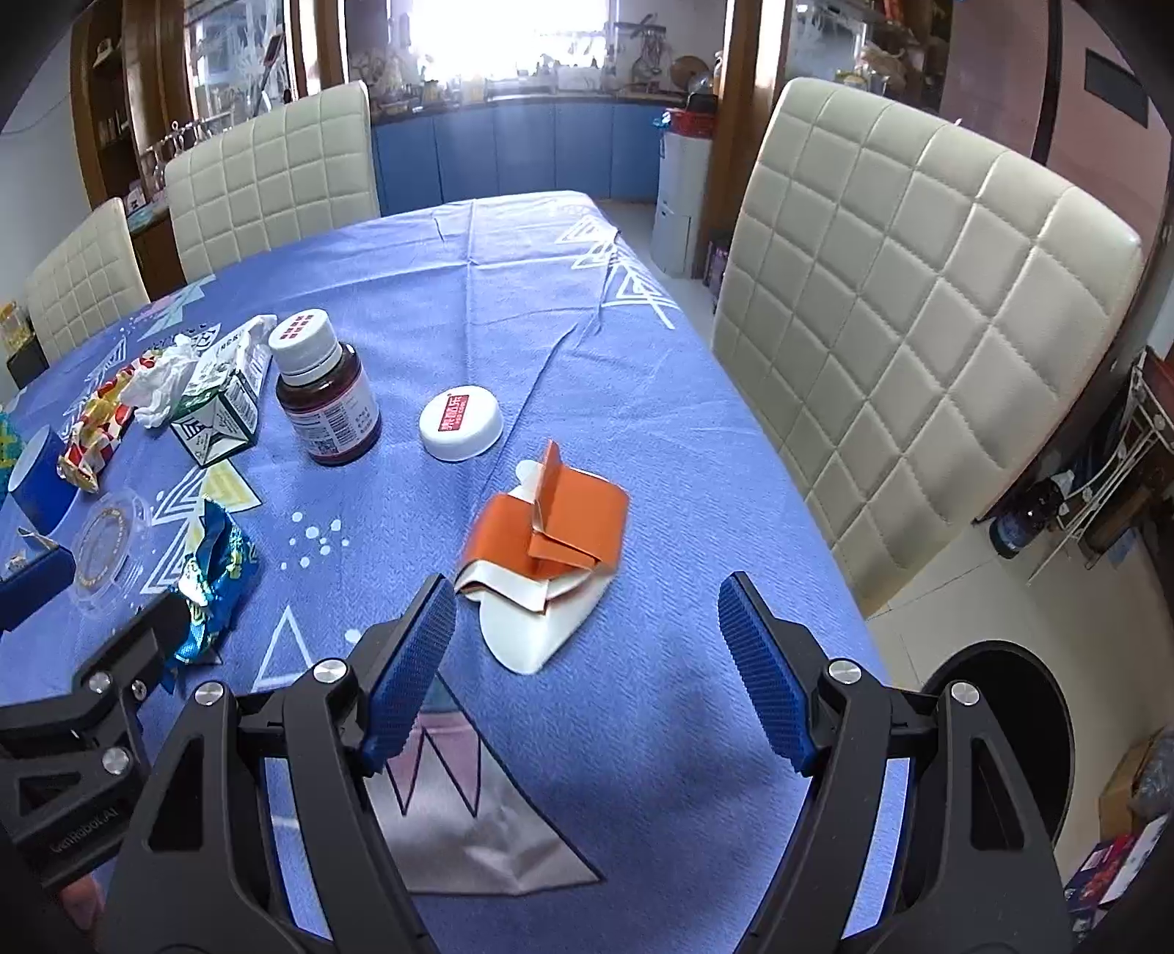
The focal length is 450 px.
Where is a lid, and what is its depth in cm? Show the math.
Position in the image: (462, 419)
Edge pixels: (422, 440), (499, 406)
Size in the image = √((499 − 422)² + (440 − 406)²) = 84 px
True size ≈ 3.9 cm
Distance = focal length × true size ÷ size in the image = 450 × 3.9 ÷ 84 = 20.9 cm
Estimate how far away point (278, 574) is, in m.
0.163
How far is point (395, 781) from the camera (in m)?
0.116
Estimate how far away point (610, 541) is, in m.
0.147
